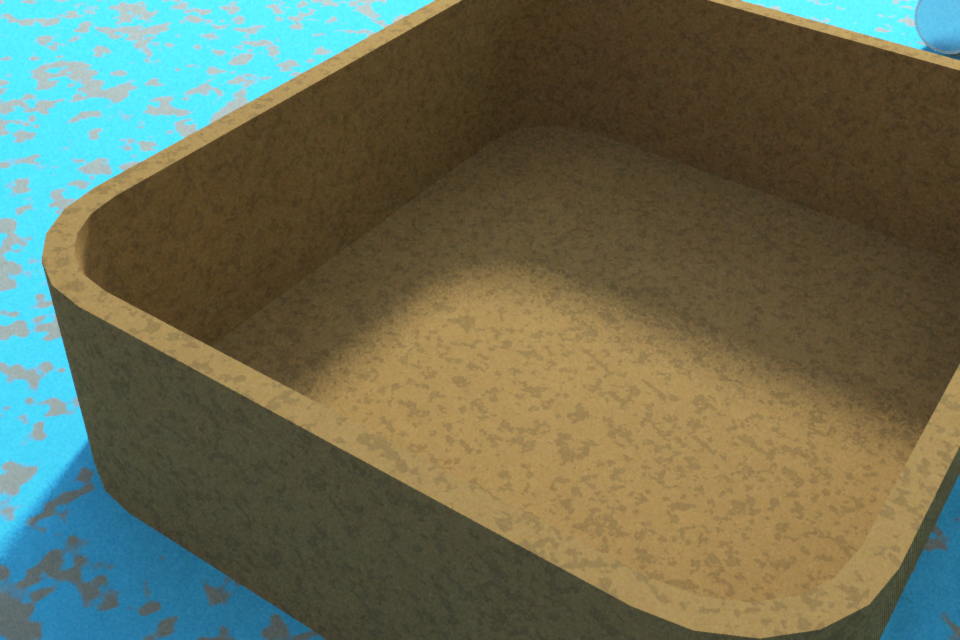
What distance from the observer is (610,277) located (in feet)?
1.24

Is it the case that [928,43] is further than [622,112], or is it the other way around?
[928,43]

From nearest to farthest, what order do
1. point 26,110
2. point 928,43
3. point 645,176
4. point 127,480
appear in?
point 127,480 → point 645,176 → point 26,110 → point 928,43

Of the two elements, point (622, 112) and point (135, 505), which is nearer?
point (135, 505)

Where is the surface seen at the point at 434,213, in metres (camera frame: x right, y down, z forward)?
(-0.016, -0.038, 0.405)

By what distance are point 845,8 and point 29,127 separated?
38.4 centimetres

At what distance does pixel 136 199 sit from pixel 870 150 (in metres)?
0.24

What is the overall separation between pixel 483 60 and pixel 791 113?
11.2 cm

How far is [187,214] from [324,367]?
0.199ft

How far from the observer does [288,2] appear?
0.55 metres

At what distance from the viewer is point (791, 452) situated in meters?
0.32

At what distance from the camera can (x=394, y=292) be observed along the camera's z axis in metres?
0.37

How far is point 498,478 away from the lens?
1.005ft

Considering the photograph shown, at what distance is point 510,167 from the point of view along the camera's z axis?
0.43m

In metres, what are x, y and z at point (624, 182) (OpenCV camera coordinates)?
(0.054, -0.051, 0.425)

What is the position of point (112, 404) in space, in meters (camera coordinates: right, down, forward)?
(-0.087, 0.020, 0.269)

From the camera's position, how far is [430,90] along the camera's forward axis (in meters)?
0.39

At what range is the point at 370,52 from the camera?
14.04 inches

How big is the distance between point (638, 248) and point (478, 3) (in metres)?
0.10

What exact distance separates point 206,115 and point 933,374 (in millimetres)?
291

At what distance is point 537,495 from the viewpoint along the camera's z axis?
30.2 cm

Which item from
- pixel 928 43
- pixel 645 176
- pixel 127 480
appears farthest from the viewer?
pixel 928 43
